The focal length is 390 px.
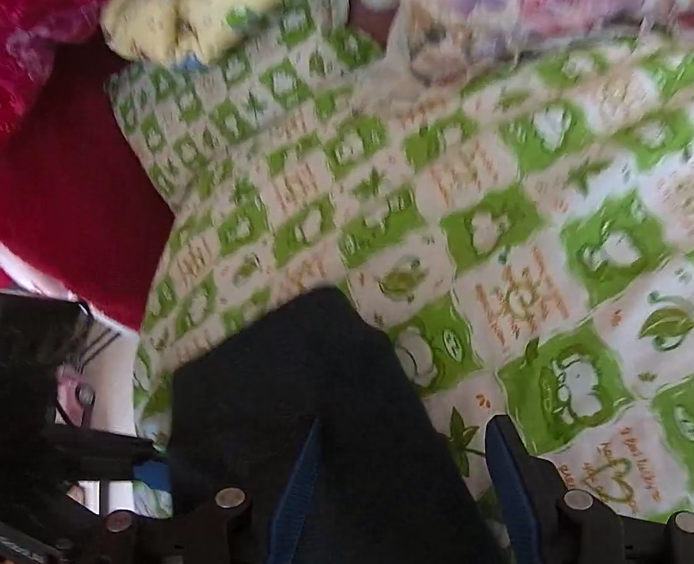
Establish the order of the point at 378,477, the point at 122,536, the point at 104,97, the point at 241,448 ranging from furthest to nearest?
the point at 104,97, the point at 241,448, the point at 378,477, the point at 122,536

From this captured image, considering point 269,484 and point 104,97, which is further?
point 104,97

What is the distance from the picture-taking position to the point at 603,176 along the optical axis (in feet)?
0.46

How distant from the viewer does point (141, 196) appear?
47.1 centimetres

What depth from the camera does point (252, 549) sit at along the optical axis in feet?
0.21

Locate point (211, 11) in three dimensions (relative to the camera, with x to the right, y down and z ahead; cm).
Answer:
(-11.7, -21.9, 24.8)

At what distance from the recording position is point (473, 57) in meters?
0.22

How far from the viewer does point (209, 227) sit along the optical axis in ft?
0.98

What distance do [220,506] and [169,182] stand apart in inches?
17.94

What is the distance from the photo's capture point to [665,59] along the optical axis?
0.459 feet

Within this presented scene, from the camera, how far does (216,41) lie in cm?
27.0

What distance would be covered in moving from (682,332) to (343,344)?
0.13 m

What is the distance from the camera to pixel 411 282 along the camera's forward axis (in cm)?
17.7

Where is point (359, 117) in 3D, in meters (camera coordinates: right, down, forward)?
(0.006, -0.118, 0.264)

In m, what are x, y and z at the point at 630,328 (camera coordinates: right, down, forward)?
(0.104, 0.015, 0.117)

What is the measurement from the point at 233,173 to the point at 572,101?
0.884 ft

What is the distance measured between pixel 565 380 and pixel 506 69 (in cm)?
19.4

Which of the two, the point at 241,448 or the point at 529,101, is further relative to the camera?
the point at 529,101

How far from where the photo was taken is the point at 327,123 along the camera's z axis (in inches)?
11.06

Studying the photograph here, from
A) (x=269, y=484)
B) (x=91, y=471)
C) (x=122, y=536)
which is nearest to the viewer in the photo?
(x=122, y=536)

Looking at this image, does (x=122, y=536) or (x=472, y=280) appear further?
(x=472, y=280)

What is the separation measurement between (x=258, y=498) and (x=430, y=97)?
0.790ft

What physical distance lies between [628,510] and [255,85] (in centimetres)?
41.0
